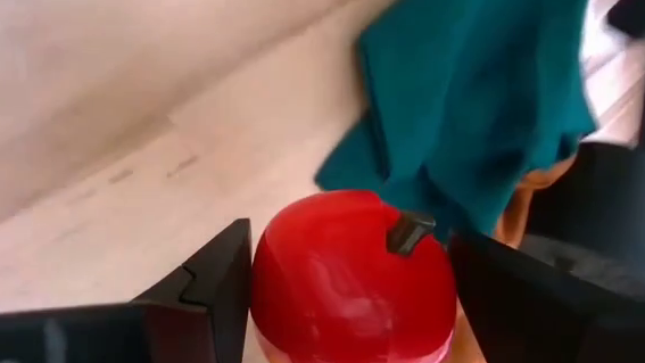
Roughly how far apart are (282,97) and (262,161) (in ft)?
0.099

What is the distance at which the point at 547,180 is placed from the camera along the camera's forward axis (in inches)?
9.90

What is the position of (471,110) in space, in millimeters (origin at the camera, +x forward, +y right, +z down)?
(210, 85, -40)

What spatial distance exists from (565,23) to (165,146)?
0.213 meters

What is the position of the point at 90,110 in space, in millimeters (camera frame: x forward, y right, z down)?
(127, -81, -24)

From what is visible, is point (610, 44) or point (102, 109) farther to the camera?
point (610, 44)

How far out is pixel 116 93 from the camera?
0.426 feet

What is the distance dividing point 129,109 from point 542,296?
0.137 metres

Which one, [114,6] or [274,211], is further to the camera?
[274,211]

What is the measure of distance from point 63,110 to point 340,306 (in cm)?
11.5

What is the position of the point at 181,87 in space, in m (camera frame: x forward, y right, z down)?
(0.140, -0.054, -0.036)

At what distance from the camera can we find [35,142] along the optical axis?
122mm

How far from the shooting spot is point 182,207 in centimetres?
15.7

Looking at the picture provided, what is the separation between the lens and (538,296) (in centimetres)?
7.2

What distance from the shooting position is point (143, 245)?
6.04 inches

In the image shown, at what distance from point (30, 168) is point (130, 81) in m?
0.044

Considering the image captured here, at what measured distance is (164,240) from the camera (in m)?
0.157

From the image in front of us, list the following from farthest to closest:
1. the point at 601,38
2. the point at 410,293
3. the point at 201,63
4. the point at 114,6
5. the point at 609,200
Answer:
the point at 601,38 → the point at 609,200 → the point at 201,63 → the point at 114,6 → the point at 410,293

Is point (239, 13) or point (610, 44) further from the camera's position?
point (610, 44)

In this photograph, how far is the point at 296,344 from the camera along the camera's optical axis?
0.071 meters

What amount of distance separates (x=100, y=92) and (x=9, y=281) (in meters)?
0.076

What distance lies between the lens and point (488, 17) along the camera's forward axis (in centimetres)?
18.6

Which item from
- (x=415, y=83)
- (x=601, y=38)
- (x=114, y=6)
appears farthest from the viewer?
(x=601, y=38)
